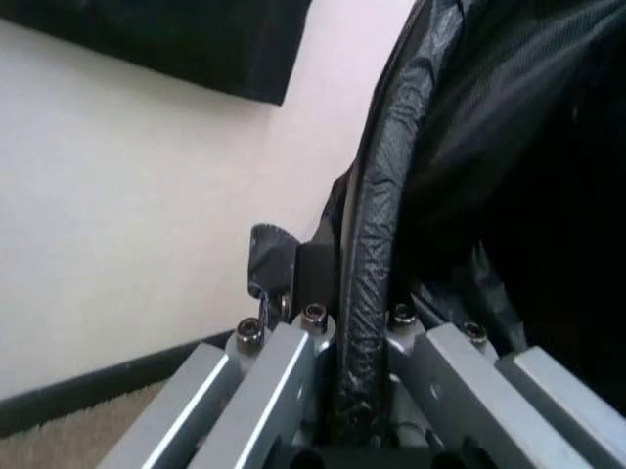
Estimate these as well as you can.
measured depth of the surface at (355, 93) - 53.6cm
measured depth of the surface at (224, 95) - 39.3cm
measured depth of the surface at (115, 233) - 38.8cm
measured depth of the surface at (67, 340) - 41.4cm
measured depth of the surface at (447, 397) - 7.4cm
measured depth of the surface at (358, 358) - 8.7cm
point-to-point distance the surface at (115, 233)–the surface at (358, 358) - 39.4cm
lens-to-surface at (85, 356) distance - 44.3cm
